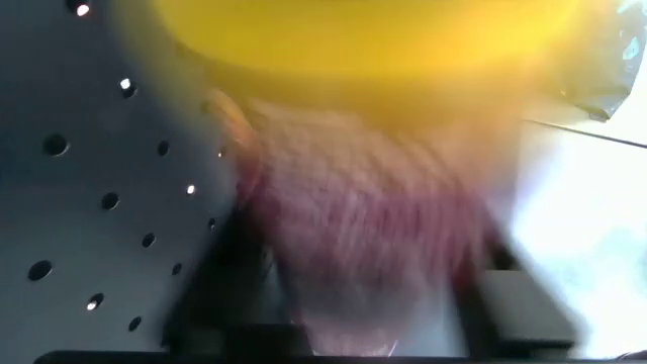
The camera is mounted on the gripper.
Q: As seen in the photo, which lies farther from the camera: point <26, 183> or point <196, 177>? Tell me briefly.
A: I'd go with point <196, 177>.
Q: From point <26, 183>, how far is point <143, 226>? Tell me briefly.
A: Around 4.0cm, point to point.
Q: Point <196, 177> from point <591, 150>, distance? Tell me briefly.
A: Best guess: 33.8cm.
